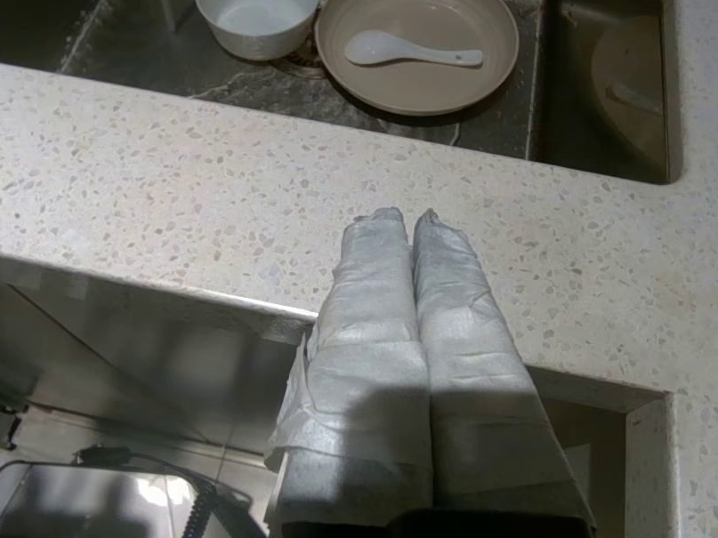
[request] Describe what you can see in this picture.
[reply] My two wrapped gripper fingers reach over a pale speckled countertop towards a sink holding a white bowl and a beige plate with a white spoon on it.
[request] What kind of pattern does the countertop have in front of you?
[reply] Speckled, with small stone-like flecks
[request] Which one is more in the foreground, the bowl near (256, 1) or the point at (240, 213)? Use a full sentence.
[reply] Measured from the camera, the closer of the bowl near (256, 1) and the point at (240, 213) is the point at (240, 213).
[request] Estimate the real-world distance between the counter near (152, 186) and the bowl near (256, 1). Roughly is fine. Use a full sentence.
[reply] From the counter near (152, 186) to the bowl near (256, 1) it is 407 millimeters.
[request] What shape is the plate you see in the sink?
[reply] Round
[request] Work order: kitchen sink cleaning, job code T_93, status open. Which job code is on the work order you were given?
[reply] T_93
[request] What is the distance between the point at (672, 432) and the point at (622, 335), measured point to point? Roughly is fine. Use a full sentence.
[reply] From the point at (672, 432) to the point at (622, 335) it is 35 millimeters.
